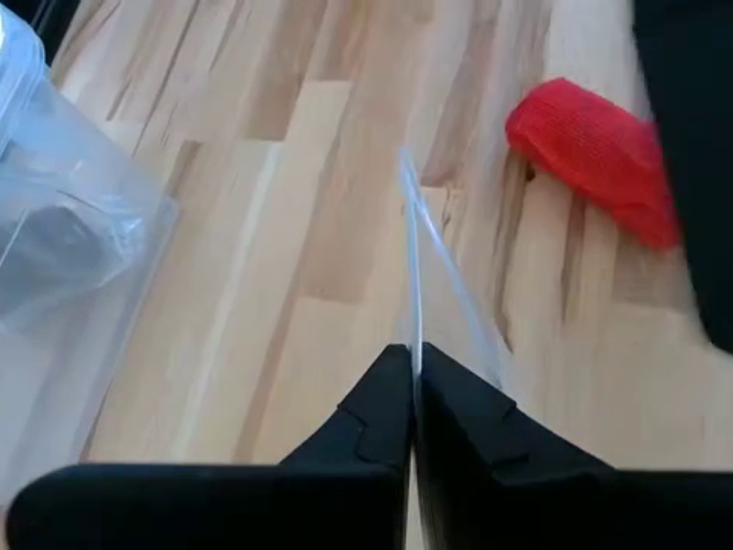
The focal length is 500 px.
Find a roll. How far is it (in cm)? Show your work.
Pixel: (587, 141)
Edges: (525, 97), (673, 202)
Apparent size = √((673 - 525)² + (202 - 97)²) = 181 px
Actual size ≈ 9.6 cm
Distance = focal length · actual size / apparent size = 500 · 9.6 / 181 = 26.5 cm
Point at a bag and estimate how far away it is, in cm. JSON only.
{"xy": [414, 291], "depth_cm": 28.6}
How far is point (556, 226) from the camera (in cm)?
27.9
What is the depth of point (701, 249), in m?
0.251
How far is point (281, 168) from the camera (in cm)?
34.5
